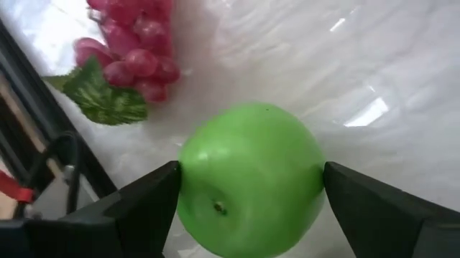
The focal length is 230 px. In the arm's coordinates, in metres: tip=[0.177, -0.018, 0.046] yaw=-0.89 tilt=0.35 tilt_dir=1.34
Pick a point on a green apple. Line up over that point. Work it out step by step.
Green apple: pixel (250, 178)
Spot straight below the gripper: (253, 171)
Error right in the image ≈ 0.001 m
Error up in the image ≈ 0.002 m
Image right, in the arm's axes = (cos(yaw), sin(yaw)) = (cos(-0.89), sin(-0.89)) = (0.629, -0.777)
Image up, in the arm's axes = (-sin(yaw), cos(yaw)) = (0.777, 0.629)
Move = error right · image right + error up · image up = 0.001 · (0.629, -0.777) + 0.002 · (0.777, 0.629) = (0.002, 0.000) m
New position = tip + move = (0.177, -0.018) + (0.002, 0.000) = (0.179, -0.018) m
Length of the move = √(0.002² + 0.000²) = 0.002 m
Lined up before moving (within 0.02 m)? 0.002 < 0.02, so yes
